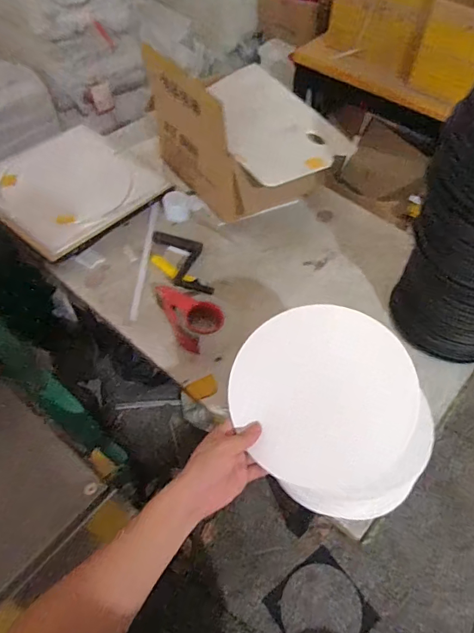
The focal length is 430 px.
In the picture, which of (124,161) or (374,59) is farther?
(374,59)

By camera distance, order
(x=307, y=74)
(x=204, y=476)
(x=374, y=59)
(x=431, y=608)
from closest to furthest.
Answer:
1. (x=204, y=476)
2. (x=431, y=608)
3. (x=374, y=59)
4. (x=307, y=74)

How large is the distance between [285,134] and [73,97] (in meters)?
1.161

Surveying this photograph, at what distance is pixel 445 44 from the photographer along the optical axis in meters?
1.437

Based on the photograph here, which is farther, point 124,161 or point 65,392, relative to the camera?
point 124,161

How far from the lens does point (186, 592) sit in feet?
4.111

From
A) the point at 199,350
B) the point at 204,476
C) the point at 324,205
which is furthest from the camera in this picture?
the point at 324,205

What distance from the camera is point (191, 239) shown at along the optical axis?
41.31 inches

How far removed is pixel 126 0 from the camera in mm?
1741

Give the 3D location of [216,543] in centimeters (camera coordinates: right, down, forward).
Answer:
(-6.1, 71.9, 132.3)

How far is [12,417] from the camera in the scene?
0.847 m

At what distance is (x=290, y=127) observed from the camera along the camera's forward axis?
1039 millimetres

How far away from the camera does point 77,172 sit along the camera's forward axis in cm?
112.5

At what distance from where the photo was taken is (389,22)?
1.572 metres

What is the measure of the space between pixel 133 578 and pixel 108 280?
0.705 m

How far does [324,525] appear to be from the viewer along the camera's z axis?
1.348 metres

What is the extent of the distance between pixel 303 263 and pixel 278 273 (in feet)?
0.229

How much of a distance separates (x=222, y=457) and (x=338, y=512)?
259mm

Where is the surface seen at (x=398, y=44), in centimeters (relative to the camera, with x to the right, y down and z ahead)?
(59.5, -99.0, 157.7)

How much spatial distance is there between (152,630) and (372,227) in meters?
1.267

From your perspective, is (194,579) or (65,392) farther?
(194,579)

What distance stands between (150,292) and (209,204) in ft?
0.985

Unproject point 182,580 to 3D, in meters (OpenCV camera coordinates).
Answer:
(-0.163, 0.799, 1.266)
